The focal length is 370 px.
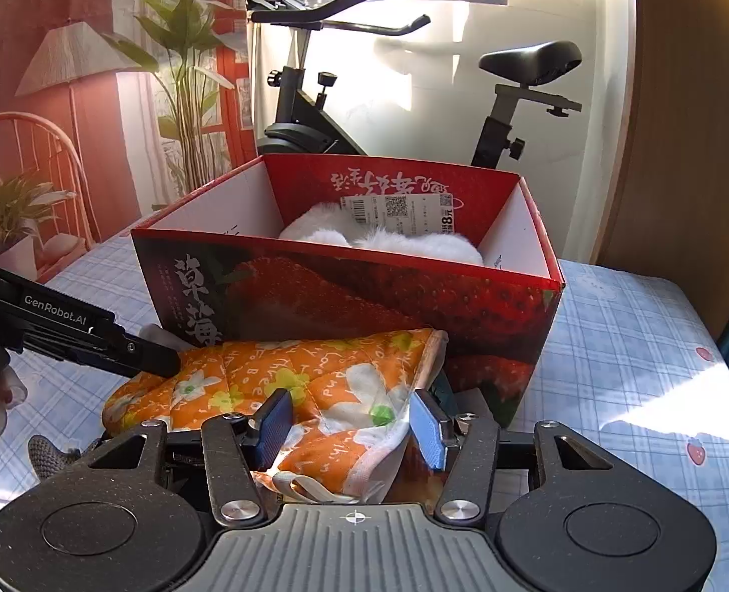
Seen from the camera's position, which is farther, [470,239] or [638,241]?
[638,241]

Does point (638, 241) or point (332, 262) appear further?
point (638, 241)

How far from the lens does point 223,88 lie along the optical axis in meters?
0.79

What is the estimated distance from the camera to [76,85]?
1.496 ft

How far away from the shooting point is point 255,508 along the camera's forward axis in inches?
2.16

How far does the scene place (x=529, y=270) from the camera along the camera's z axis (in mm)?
231

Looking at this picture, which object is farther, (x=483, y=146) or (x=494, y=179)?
(x=483, y=146)

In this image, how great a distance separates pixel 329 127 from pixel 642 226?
2.647ft

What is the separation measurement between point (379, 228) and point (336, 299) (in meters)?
0.22

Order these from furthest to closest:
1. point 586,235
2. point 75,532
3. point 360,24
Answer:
point 360,24 > point 586,235 > point 75,532

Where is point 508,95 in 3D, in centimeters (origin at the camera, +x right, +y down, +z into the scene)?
(32.7, -45.3, 71.0)

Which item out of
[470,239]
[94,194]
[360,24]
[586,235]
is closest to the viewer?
[470,239]

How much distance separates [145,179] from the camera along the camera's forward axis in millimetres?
691

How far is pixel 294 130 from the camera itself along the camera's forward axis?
981 millimetres

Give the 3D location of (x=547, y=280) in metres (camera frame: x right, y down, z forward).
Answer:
(0.096, -0.009, 0.180)

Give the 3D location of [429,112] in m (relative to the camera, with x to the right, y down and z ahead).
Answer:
(0.210, -0.584, 1.074)

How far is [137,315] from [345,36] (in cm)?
112.1

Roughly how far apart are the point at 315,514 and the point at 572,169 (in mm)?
1182

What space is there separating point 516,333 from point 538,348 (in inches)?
0.75

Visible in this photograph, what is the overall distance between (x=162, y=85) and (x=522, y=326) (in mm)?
841

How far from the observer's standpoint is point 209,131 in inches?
31.46

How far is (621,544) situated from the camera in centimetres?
3.9

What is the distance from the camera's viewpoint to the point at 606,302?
38.6 centimetres
